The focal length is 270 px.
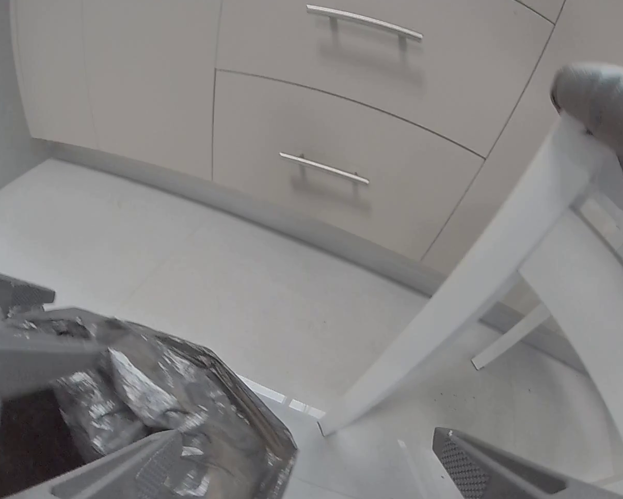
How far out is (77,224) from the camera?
1.719 feet

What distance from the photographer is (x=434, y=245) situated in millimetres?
474

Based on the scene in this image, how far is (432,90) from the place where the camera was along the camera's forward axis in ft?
1.10

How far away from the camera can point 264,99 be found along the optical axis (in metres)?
0.42

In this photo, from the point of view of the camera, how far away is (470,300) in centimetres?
13.5

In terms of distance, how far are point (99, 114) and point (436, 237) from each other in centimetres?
79.4

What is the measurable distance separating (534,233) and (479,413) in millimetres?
488

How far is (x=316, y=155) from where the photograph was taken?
45.3 cm

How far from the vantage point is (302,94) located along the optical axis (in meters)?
0.40

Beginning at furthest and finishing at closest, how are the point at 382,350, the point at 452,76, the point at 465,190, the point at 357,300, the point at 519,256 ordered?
1. the point at 357,300
2. the point at 382,350
3. the point at 465,190
4. the point at 452,76
5. the point at 519,256

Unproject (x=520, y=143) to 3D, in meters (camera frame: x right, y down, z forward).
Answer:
(0.301, -0.167, 0.328)

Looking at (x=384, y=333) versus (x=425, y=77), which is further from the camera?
(x=384, y=333)

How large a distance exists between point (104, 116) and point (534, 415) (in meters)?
1.21

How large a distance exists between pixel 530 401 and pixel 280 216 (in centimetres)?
72.7

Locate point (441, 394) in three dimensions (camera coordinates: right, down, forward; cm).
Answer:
(24.7, 26.0, 41.8)

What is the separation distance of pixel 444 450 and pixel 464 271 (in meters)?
0.10

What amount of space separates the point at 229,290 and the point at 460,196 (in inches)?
17.23

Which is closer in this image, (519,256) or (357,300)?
(519,256)

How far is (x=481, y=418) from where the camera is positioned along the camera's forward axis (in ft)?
1.29

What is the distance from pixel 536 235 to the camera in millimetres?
102

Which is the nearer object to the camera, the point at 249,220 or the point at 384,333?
the point at 384,333

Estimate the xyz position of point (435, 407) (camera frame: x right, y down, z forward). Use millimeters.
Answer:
(228, 273, 398)

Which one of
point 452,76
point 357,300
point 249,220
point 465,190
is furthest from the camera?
point 249,220
